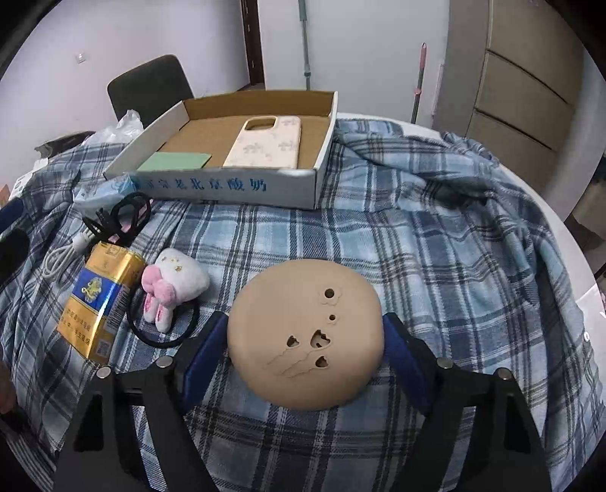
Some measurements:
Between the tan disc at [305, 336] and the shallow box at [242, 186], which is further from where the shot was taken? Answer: The shallow box.
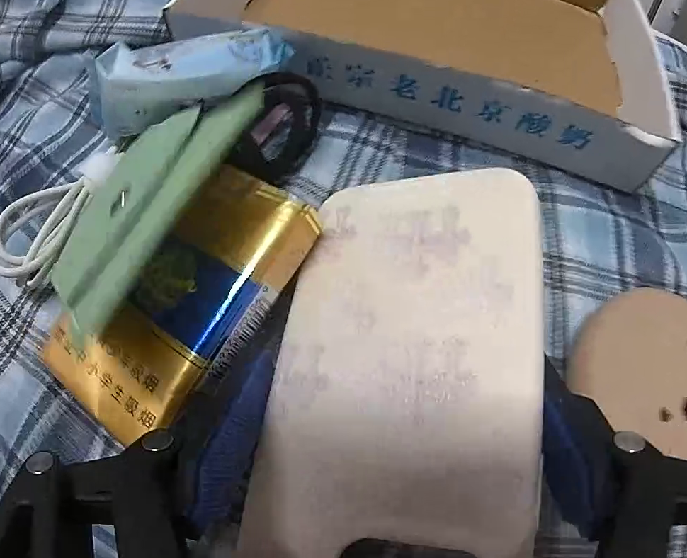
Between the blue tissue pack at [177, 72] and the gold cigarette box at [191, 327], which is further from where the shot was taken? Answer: The blue tissue pack.
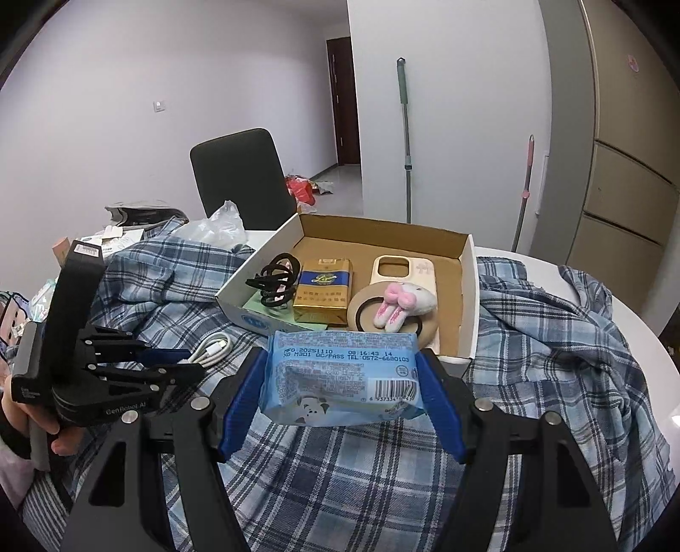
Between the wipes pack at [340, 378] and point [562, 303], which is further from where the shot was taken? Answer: Point [562, 303].
